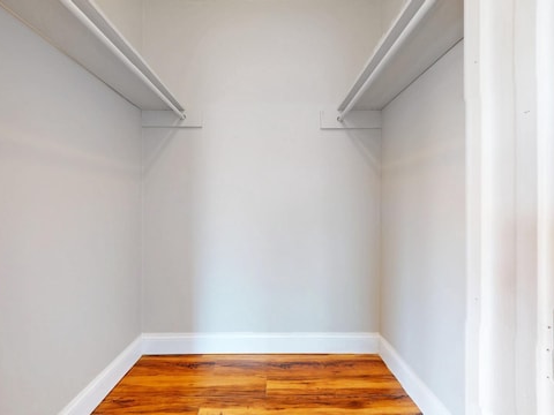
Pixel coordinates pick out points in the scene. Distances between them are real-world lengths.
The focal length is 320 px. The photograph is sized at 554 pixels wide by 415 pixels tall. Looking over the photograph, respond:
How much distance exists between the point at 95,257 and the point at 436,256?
165 cm

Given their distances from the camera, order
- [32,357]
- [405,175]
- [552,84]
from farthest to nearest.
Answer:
[405,175], [32,357], [552,84]

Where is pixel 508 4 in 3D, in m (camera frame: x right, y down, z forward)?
(0.26, -0.23, 0.37)

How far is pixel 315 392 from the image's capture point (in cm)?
172

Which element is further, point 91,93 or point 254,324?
point 254,324

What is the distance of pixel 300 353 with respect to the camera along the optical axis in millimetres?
2154

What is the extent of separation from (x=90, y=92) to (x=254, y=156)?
99cm

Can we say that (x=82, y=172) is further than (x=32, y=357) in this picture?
Yes

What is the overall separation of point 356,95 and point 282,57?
2.21ft

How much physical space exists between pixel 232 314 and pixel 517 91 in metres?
2.07

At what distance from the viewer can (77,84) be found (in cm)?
144

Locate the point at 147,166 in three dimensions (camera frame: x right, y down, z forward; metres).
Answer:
(-0.87, -0.27, 2.14)

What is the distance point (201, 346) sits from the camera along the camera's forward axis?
2.14 m

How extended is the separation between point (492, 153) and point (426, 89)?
1.35m

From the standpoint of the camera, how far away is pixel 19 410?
3.62ft

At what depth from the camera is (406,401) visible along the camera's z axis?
166cm

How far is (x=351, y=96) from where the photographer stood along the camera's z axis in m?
1.84

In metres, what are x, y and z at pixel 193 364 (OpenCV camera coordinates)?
(-0.52, 0.98, 2.00)

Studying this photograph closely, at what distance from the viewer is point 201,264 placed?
2153 mm

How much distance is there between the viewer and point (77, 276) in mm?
1463

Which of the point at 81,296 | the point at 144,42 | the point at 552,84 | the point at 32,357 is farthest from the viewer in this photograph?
the point at 144,42

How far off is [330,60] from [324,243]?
4.05ft

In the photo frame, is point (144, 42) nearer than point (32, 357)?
No
